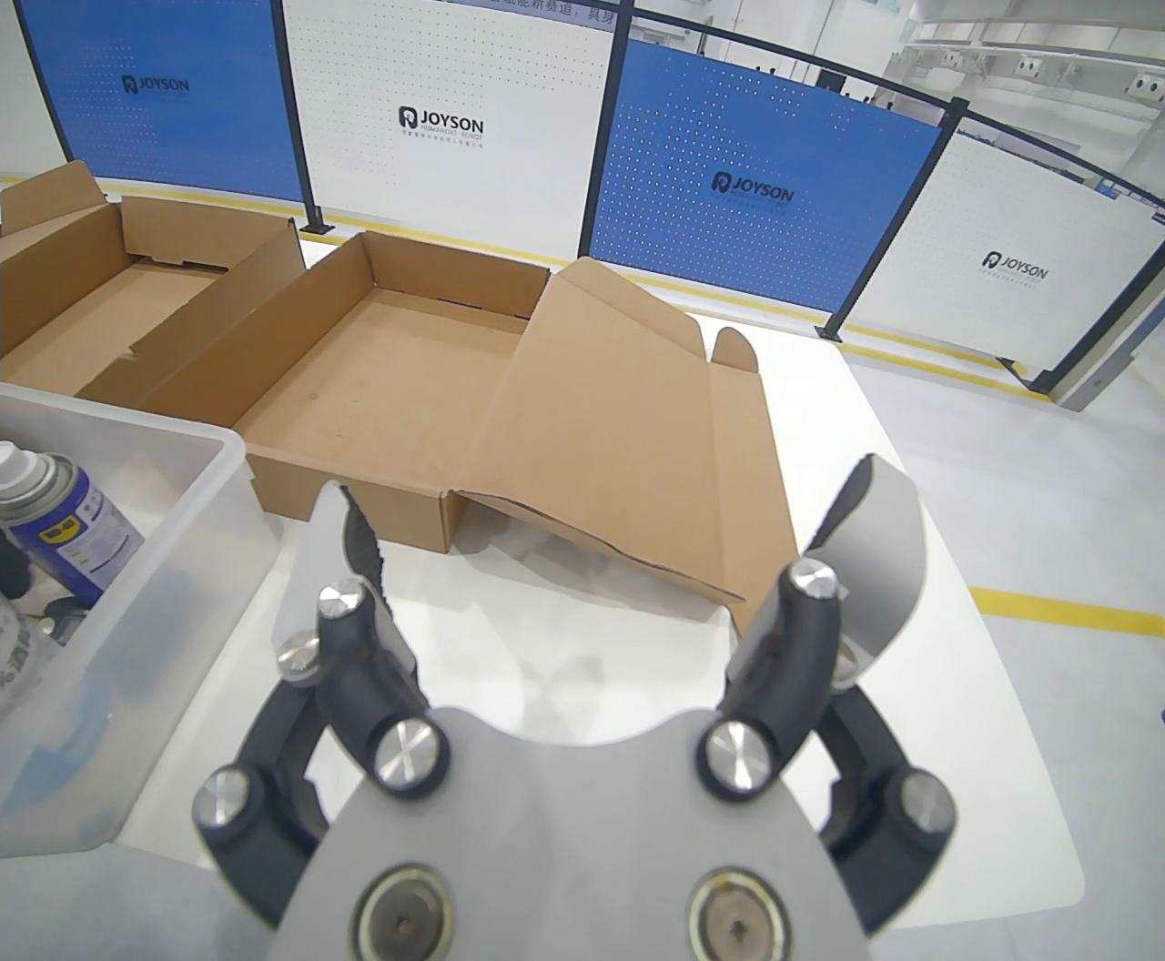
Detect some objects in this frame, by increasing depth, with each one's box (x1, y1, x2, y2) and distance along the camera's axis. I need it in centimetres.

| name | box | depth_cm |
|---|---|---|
| open cardboard box | [126, 233, 796, 630] | 35.3 |
| white partition panel | [284, 0, 611, 259] | 199.0 |
| blue partition panel | [591, 41, 938, 311] | 201.9 |
| white partition panel | [851, 136, 1165, 372] | 205.3 |

